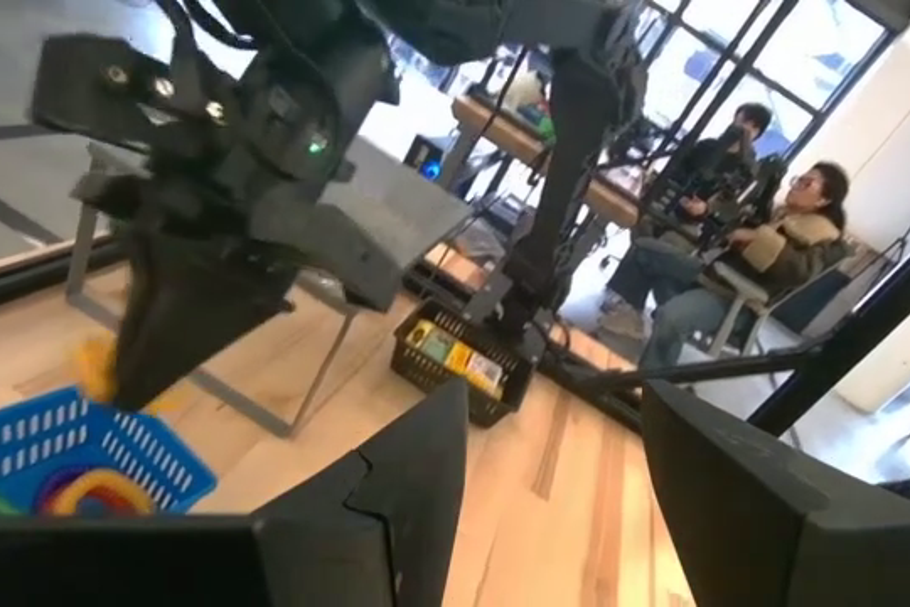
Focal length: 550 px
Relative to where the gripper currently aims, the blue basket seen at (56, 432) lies 307 mm to the left and 141 mm down.
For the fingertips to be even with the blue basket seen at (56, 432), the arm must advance 206 mm.
